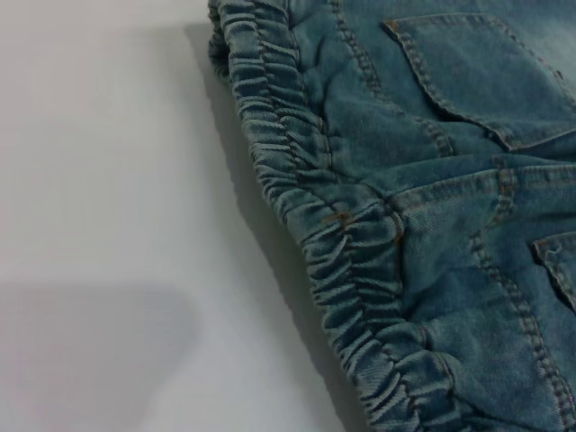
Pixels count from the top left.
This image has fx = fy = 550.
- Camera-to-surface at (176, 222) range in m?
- 0.262 metres
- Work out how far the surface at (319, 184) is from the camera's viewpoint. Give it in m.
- 0.278 metres
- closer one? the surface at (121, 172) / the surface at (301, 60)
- The surface at (121, 172)
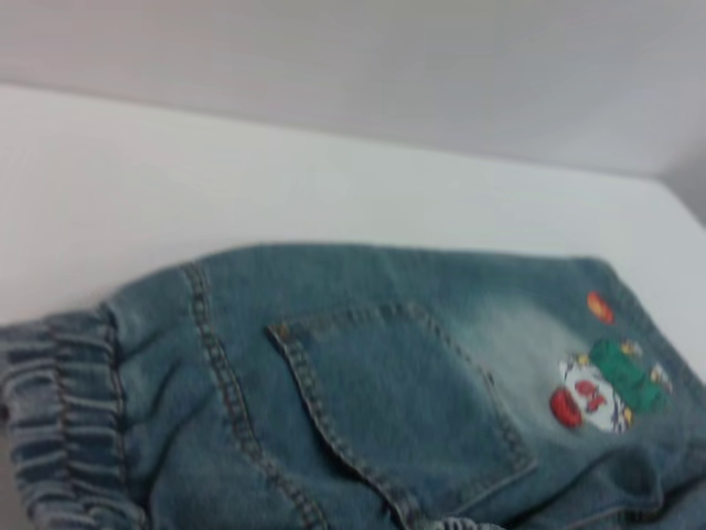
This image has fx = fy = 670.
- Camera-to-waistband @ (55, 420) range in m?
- 0.246 metres
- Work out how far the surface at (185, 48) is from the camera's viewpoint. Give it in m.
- 0.383 metres
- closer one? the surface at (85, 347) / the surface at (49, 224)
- The surface at (85, 347)
